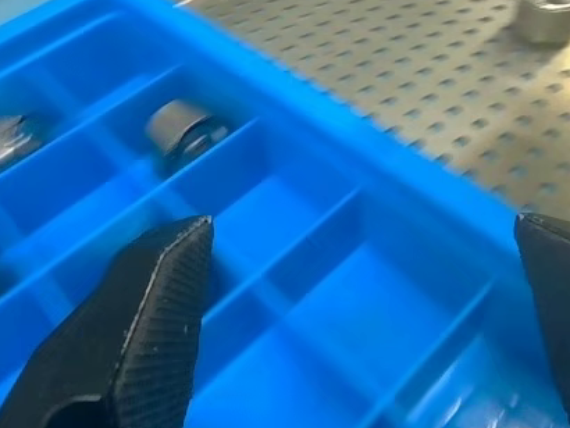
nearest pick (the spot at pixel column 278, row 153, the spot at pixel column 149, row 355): the spot at pixel column 149, row 355
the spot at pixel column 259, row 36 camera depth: 32.4cm
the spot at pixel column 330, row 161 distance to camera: 18.9cm
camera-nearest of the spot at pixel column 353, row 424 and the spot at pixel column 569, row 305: the spot at pixel column 569, row 305
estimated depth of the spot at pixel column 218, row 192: 22.4cm
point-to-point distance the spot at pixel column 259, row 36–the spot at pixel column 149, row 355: 28.2cm
